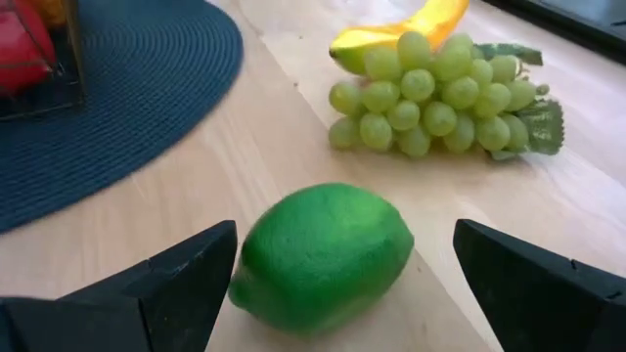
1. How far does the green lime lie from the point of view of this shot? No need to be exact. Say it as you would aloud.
Ten centimetres.
